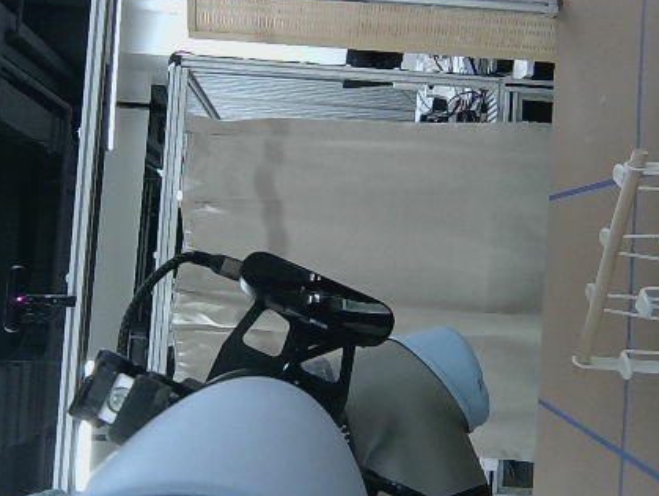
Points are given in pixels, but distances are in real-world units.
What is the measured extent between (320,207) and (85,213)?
709mm

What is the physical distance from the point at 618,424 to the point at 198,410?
3.393ft

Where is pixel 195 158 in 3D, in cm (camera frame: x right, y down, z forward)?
(-38.5, -25.8, 207.8)

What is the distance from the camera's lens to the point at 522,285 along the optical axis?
198.6 cm

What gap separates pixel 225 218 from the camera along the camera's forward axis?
6.760 ft

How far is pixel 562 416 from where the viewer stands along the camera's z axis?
131.8 cm

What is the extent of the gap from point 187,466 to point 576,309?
1227mm

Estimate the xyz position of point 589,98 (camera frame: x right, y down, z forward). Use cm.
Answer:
(45.1, -26.0, 126.0)

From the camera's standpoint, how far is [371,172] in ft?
6.64

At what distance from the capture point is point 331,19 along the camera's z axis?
1.87 meters

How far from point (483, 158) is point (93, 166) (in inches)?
40.87

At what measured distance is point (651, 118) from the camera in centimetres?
101.4

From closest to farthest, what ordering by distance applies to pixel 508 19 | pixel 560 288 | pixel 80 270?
1. pixel 560 288
2. pixel 80 270
3. pixel 508 19

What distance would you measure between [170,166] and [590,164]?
4.077ft

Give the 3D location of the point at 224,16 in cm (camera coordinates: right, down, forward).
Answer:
(-27.6, -60.5, 188.1)

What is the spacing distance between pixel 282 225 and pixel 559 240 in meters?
0.87

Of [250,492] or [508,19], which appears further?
[508,19]

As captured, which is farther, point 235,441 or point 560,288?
point 560,288

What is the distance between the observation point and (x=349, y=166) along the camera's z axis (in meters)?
2.03

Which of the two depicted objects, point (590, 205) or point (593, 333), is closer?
point (593, 333)

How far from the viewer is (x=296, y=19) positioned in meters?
1.87

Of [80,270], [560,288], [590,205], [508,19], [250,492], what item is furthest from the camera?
[508,19]

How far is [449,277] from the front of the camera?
1.99 meters
